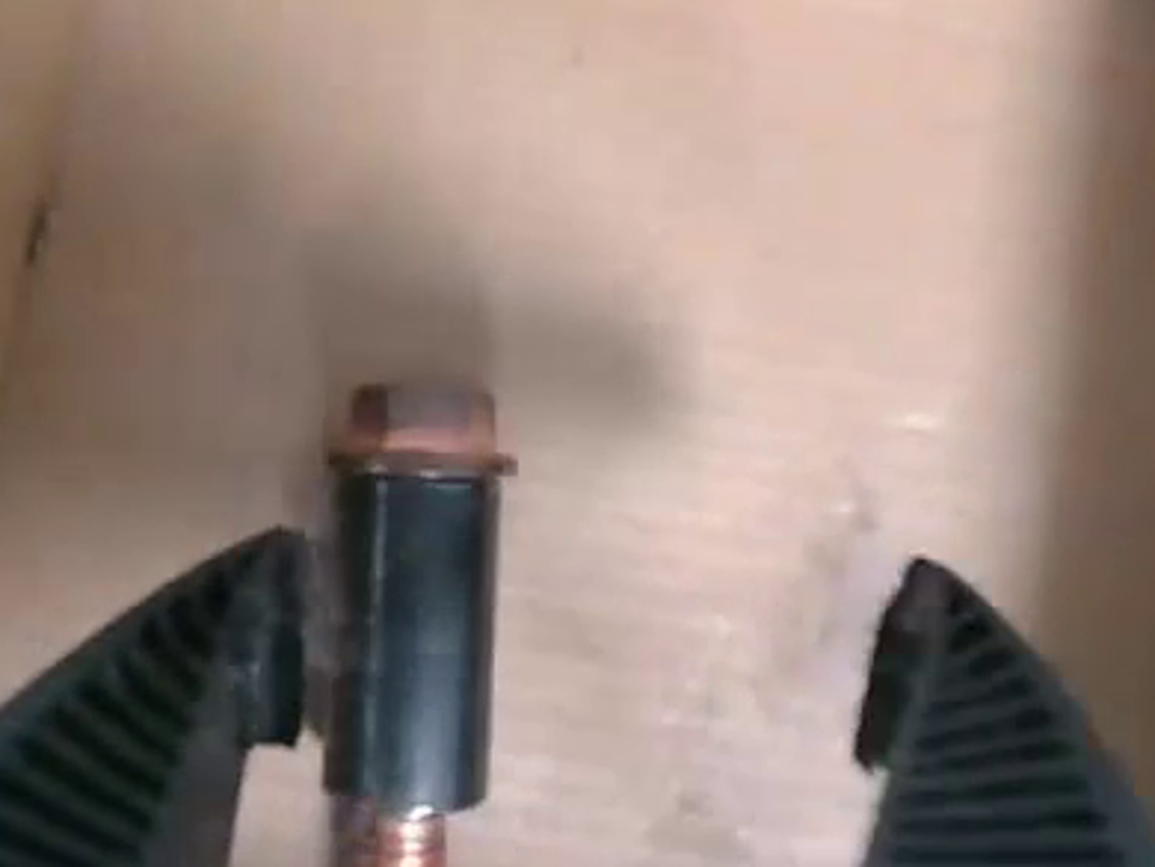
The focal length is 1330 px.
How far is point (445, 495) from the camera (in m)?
0.14
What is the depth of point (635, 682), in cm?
15.4
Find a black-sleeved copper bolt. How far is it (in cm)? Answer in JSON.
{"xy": [419, 463], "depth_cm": 13.8}
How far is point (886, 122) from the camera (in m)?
0.16
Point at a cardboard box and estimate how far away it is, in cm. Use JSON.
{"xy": [747, 39], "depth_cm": 16.3}
